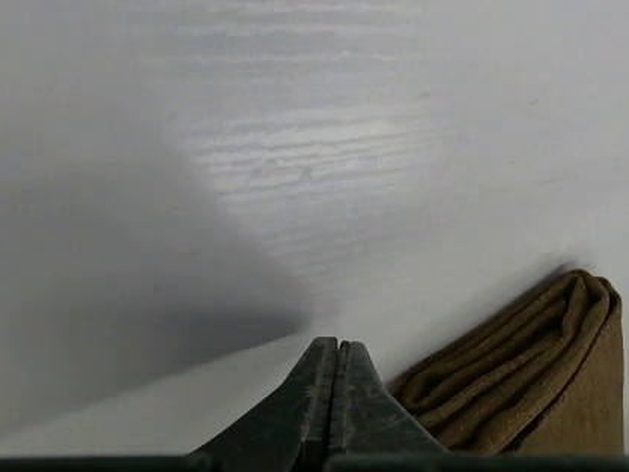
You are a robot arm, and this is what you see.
(1) what is distance of the surface at (124, 158) to the camera
Solution: 0.118 metres.
(2) Tell me: the surface at (471, 250) or the surface at (274, 277), which is nearer the camera?
Solution: The surface at (274, 277).
(3) What's the depth of the surface at (203, 89) in this frame?
Solution: 0.118 metres.
(4) Range to the surface at (130, 390)?
Solution: 0.140 metres.
(5) what is distance of the surface at (244, 63) to the camera
Solution: 0.120 metres.
